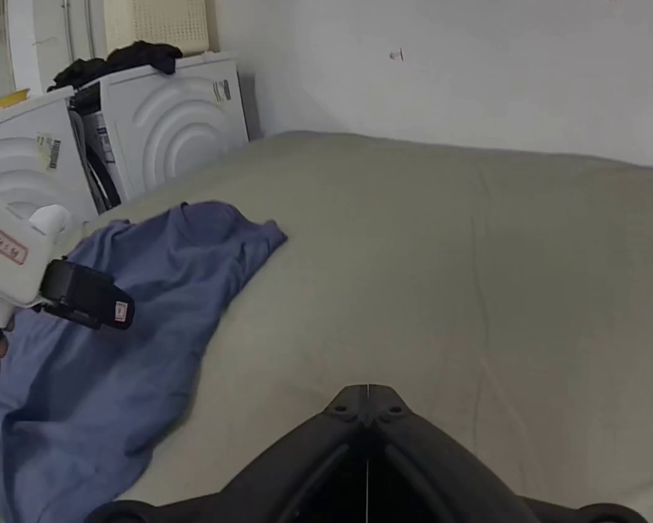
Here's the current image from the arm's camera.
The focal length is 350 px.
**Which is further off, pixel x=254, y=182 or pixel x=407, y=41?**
My answer is pixel x=407, y=41.

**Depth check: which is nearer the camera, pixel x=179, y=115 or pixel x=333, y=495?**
Going with pixel x=333, y=495.

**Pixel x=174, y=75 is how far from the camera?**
Approximately 95 cm.

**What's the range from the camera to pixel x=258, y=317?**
I'd estimate 37 cm.

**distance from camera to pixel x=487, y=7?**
Roughly 73 cm from the viewpoint.

